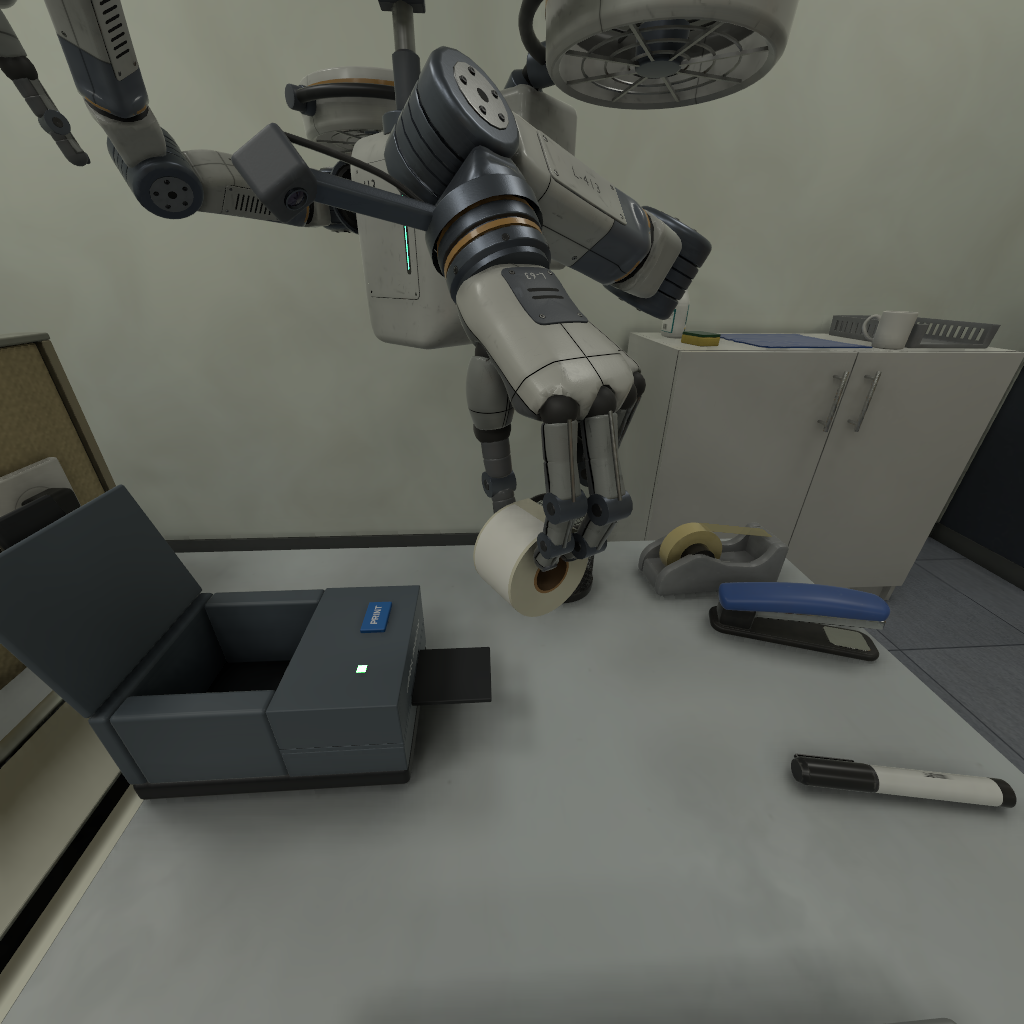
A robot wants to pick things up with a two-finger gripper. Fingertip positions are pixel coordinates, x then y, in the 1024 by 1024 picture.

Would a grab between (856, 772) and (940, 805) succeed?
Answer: No

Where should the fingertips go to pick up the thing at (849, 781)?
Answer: [[880, 763], [914, 815]]

